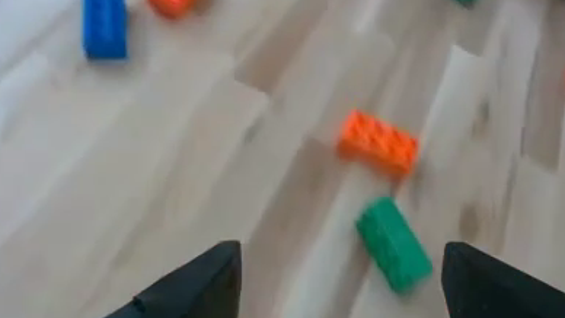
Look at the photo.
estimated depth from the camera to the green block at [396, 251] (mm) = 325
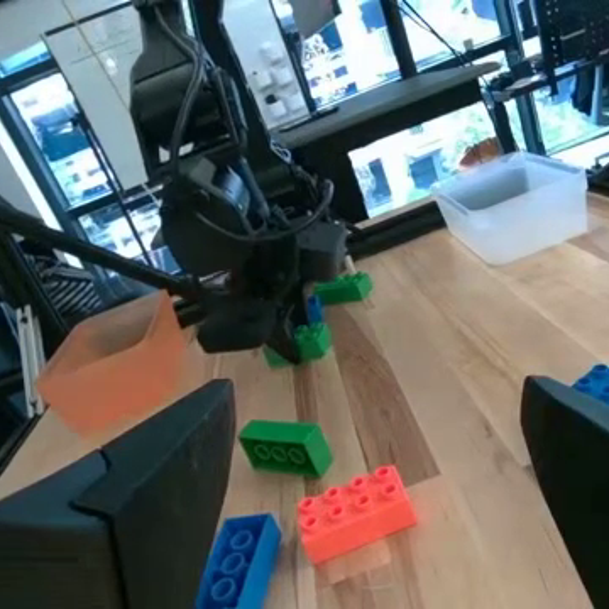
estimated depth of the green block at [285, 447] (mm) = 385
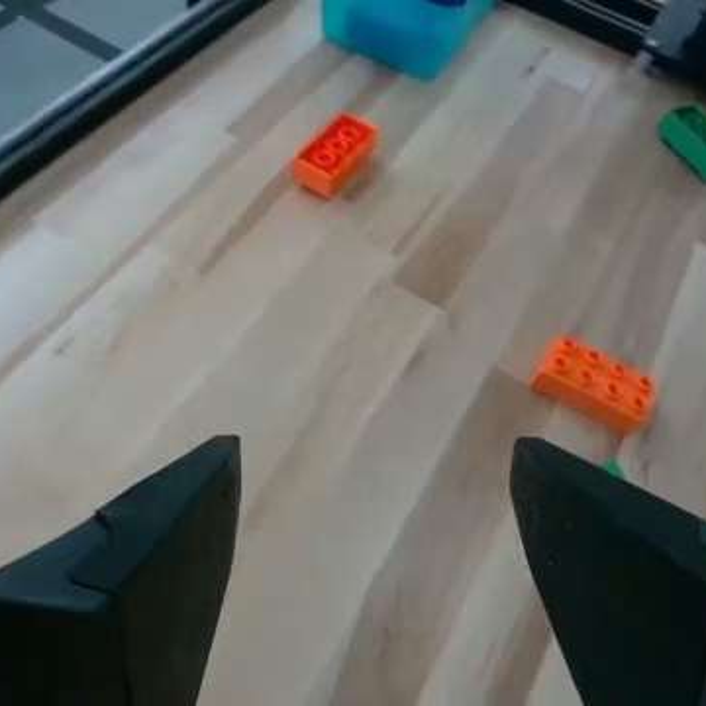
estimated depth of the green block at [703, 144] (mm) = 486
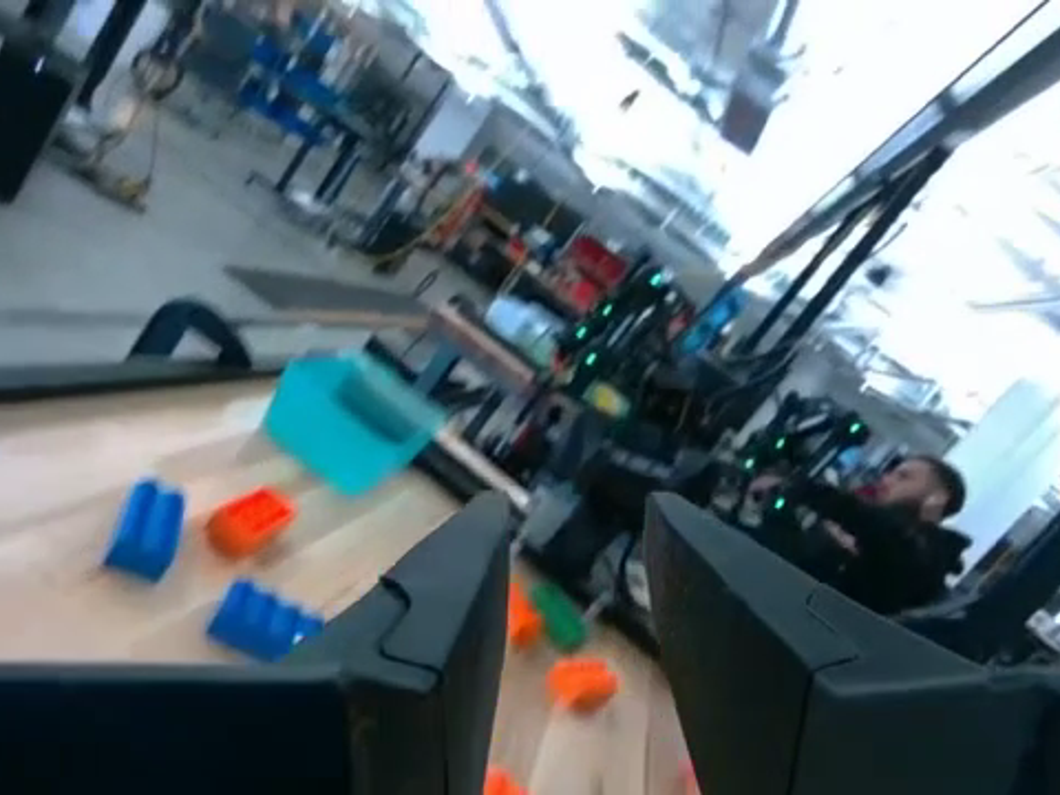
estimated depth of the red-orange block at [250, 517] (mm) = 475
